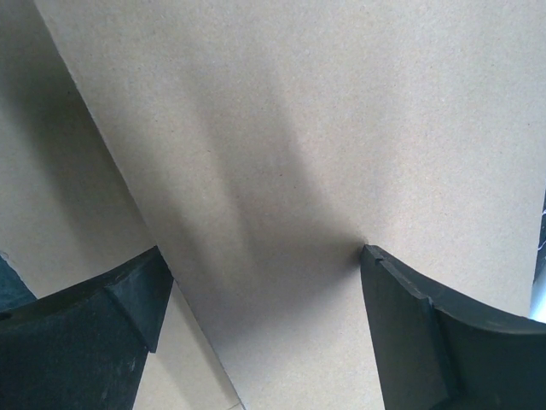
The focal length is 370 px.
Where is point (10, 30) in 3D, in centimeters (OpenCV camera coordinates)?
(-8.4, -5.6, 12.0)

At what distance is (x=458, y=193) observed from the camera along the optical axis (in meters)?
0.152

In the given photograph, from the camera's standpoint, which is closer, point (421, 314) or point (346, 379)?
point (421, 314)

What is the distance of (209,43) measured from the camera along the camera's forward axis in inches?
3.85

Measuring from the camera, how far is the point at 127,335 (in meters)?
0.104

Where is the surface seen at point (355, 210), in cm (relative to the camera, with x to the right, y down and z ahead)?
(3.1, 0.2, 13.6)

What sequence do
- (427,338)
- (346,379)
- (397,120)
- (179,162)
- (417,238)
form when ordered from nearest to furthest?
(427,338) < (179,162) < (397,120) < (417,238) < (346,379)

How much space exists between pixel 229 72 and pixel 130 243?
9.6cm

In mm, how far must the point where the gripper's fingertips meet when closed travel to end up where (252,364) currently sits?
46

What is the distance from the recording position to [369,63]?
0.116 meters

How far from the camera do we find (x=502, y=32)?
129 millimetres

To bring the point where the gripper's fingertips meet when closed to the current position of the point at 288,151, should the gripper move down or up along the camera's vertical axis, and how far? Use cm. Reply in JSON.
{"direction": "up", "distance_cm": 3.6}

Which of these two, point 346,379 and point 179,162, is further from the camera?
point 346,379

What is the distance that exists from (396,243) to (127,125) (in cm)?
10.9

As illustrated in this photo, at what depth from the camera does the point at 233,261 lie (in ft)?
0.416

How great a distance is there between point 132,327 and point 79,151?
0.074 m

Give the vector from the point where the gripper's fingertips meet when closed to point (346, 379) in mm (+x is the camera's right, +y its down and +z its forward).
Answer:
(39, 66, 28)

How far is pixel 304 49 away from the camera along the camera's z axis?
108 millimetres

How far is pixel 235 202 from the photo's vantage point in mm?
118

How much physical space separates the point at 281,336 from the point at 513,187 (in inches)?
4.83

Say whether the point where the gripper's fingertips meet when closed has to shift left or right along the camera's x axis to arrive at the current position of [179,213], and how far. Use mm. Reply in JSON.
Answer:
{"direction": "left", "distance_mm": 25}

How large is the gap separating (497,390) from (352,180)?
0.273 feet

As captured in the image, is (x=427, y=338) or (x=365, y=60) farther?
(x=365, y=60)

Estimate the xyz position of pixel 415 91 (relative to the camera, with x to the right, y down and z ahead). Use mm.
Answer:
(49, -39, 126)

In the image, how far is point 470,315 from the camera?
7.2cm

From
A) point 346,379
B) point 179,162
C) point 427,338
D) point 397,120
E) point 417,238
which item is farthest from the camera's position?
point 346,379
